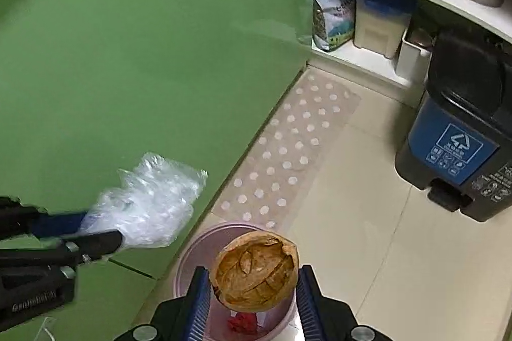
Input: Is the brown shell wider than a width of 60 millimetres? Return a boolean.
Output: False
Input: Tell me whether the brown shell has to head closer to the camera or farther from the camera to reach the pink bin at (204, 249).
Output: Farther
